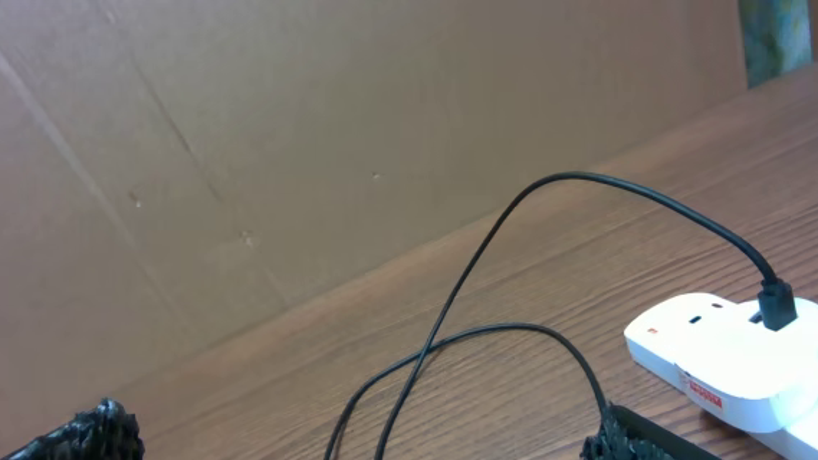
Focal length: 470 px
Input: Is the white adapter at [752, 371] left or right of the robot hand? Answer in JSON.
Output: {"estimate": "right"}
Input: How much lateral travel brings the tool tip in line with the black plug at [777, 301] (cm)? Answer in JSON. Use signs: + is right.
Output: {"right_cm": 19.5}
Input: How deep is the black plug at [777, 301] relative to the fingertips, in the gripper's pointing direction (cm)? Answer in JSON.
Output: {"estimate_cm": 12.3}
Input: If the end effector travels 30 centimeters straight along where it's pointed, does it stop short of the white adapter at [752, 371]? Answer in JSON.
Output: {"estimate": false}
